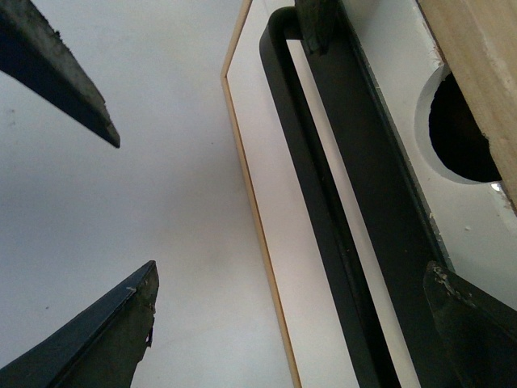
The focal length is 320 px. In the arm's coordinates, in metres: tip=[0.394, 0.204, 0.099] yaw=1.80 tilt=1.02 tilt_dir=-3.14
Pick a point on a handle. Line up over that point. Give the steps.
Handle: at (316, 194)
Spot straight below the gripper: (191, 317)
Error right in the image ≈ 0.011 m
Error up in the image ≈ 0.027 m
Image right, in the arm's axes = (cos(yaw), sin(yaw)) = (cos(1.80), sin(1.80)) = (-0.227, 0.974)
Image up, in the arm's axes = (-sin(yaw), cos(yaw)) = (-0.974, -0.227)
Move = error right × image right + error up × image up = 0.011 × (-0.227, 0.974) + 0.027 × (-0.974, -0.227) = (-0.029, 0.005) m
Target = tip + move = (0.394, 0.204) + (-0.029, 0.005) = (0.365, 0.209) m
Distance to move = √((-0.029)² + 0.005²) = 0.029 m
Lined up before moving (within 0.02 m)? 0.029 ≥ 0.02, so no
